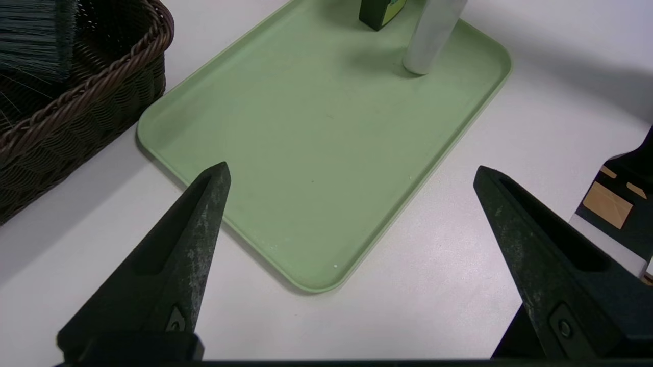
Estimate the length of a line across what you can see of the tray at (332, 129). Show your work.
Physical size ≈ 27.1 cm
Opposite edges: (250, 31), (420, 185)
Apparent size = sqrt((420 - 250)^2 + (185 - 31)^2) = 229 px
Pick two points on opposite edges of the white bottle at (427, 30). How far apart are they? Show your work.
Physical size ≈ 3.5 cm
Opposite edges: (416, 25), (447, 40)
Apparent size = sqrt((447 - 416)^2 + (40 - 25)^2) = 34 px
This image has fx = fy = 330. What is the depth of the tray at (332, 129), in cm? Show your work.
Depth = focal length * physical size / apparent size = 330 * 27.1 / 229 = 39.1 cm
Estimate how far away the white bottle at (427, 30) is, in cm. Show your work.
Depth = focal length * physical size / apparent size = 330 * 3.5 / 34 = 34.0 cm
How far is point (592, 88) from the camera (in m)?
0.406
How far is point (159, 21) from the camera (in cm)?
27.5
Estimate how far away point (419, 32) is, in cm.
34.8
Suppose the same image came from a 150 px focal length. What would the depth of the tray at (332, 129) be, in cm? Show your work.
Depth = focal length * physical size / apparent size = 150 * 27.1 / 229 = 17.8 cm
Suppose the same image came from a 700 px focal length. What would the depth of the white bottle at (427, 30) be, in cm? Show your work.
Depth = focal length * physical size / apparent size = 700 * 3.5 / 34 = 72.1 cm
